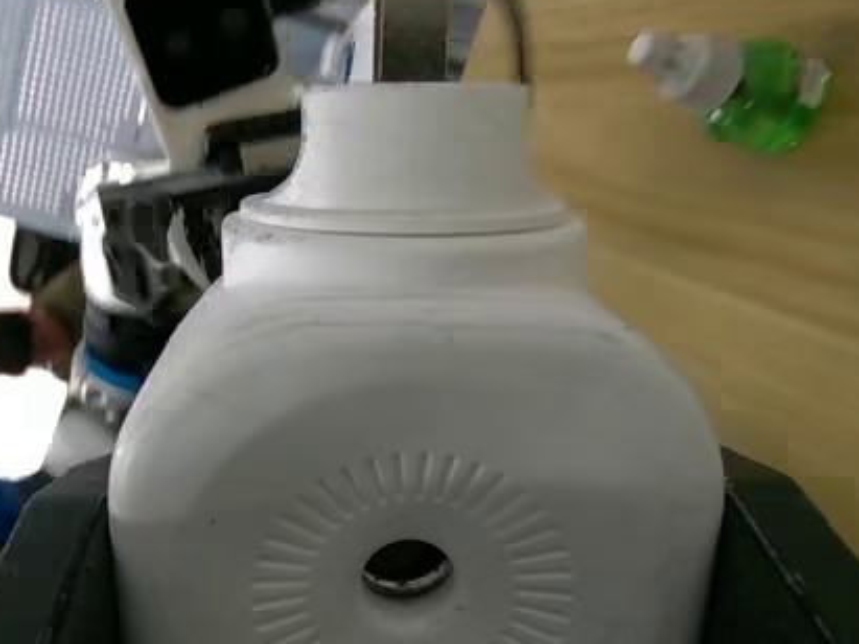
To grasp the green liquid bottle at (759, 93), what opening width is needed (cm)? About 3.7 centimetres.
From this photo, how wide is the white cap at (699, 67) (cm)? 2.4 centimetres or so.
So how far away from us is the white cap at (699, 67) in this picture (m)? It's about 0.313 metres away.
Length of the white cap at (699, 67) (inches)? Approximately 1.7 inches.
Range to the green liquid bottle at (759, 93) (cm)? The camera is 32.3 centimetres from the green liquid bottle at (759, 93).
